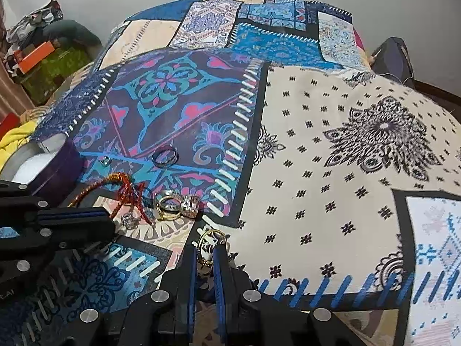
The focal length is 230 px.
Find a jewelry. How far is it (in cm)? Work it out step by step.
Location: (171, 156)
Edge pixels: (153, 162), (177, 150)
Span in pixels = sqrt((177 - 153)^2 + (162 - 150)^2) = 27 px
Real span ≈ 2.3 cm
Distance from the camera = focal length * real span / span in pixels = 230 * 2.3 / 27 = 19.6 cm
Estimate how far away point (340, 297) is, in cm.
7.1
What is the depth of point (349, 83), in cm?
17.7
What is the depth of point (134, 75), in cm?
25.1
